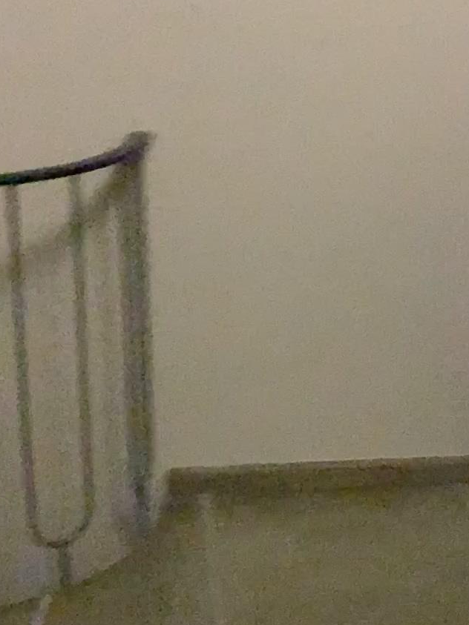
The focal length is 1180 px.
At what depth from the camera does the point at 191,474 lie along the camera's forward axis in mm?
3014

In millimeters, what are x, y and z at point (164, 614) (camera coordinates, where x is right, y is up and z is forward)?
(-152, -651, 2527)

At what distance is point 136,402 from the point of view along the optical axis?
2907 millimetres

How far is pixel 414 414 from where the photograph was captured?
9.75ft

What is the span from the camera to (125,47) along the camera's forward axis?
8.73 feet

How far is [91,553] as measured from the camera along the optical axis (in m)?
2.87

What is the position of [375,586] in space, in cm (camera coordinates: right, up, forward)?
(31, -61, 258)

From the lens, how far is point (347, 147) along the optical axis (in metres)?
2.77

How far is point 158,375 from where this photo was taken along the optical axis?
2918mm

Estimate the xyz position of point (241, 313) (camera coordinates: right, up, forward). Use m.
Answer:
(0.02, 0.00, 2.88)

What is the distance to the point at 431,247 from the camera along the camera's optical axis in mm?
2849

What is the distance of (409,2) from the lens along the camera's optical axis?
2664mm
